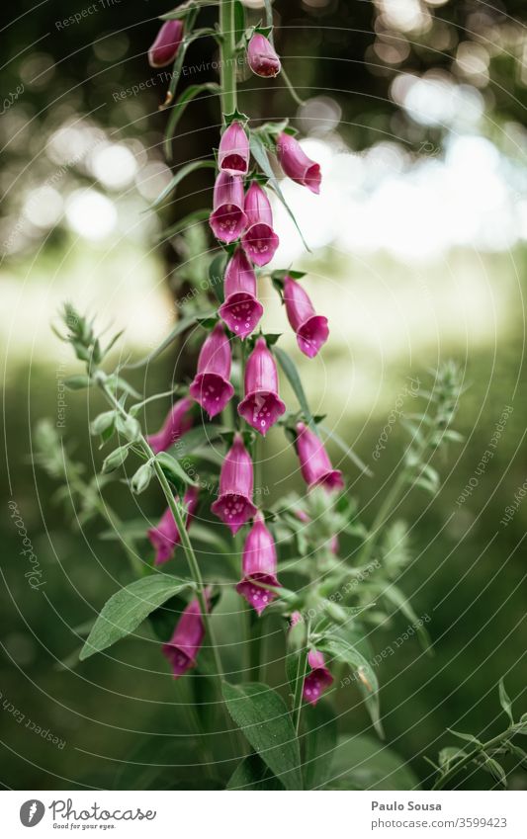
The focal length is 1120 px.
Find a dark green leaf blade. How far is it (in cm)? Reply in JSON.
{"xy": [267, 728], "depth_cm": 52.1}
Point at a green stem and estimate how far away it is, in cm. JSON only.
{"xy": [181, 527], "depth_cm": 51.1}
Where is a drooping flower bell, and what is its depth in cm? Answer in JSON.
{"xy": [258, 566], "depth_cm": 53.5}
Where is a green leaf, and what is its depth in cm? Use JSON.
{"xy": [270, 175], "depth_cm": 49.0}
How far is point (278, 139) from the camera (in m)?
0.54
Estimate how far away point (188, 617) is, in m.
0.58
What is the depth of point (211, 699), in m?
0.60
